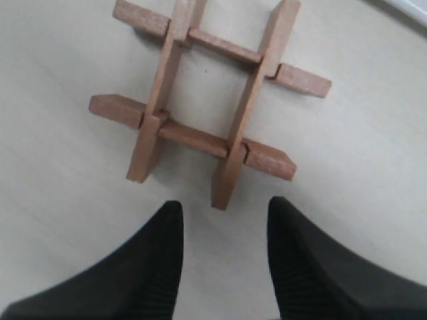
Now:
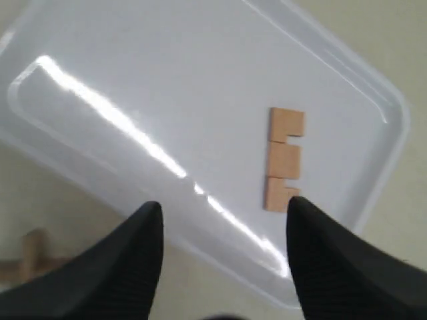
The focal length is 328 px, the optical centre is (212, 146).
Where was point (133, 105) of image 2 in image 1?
out of view
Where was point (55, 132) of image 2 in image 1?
out of view
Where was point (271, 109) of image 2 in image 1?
out of view
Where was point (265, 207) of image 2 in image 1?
out of view
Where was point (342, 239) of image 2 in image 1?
on the gripper
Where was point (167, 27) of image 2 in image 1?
out of view
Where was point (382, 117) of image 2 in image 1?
out of view
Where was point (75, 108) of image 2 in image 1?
out of view
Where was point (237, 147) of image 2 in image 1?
out of view
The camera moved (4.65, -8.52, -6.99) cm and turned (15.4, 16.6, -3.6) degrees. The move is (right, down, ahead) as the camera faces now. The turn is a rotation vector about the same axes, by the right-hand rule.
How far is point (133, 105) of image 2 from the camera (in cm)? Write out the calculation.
Same point in image 1: out of view, so can't triangulate
Estimated depth ≈ 22.1 cm
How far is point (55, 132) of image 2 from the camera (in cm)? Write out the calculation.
Same point in image 1: out of view, so can't triangulate
Estimated depth ≈ 20.5 cm
